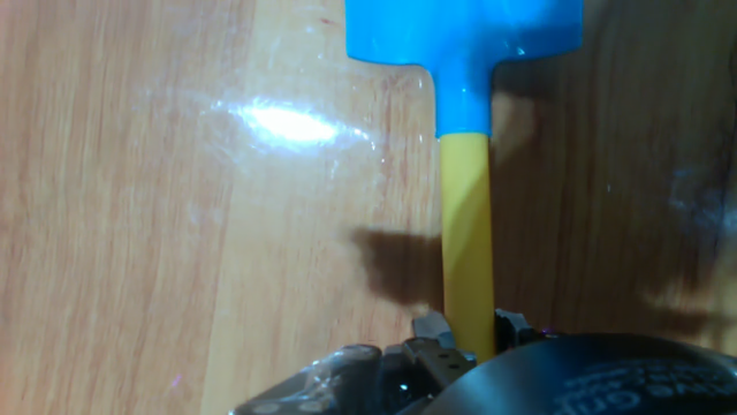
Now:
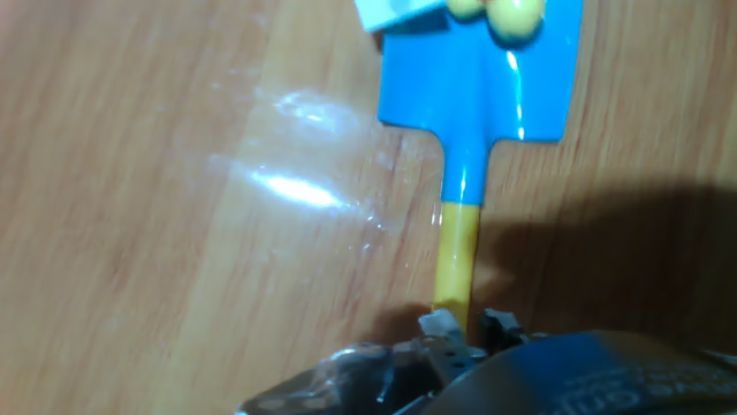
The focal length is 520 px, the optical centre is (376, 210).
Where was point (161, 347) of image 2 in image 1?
out of view
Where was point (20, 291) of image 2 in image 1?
out of view
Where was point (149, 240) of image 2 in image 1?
out of view
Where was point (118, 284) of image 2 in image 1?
out of view
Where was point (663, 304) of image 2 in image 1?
out of view
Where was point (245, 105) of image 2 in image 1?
[197, 382]
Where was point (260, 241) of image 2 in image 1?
out of view
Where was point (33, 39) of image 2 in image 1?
out of view
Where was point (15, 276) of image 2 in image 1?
out of view
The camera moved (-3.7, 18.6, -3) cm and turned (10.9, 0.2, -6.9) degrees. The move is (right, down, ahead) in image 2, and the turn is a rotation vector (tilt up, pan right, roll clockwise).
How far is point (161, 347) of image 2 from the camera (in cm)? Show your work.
Match in image 1: out of view, so can't triangulate
Estimated depth ~ 29.0 cm
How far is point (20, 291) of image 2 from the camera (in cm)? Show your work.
Match in image 1: out of view, so can't triangulate
Estimated depth ~ 29.0 cm
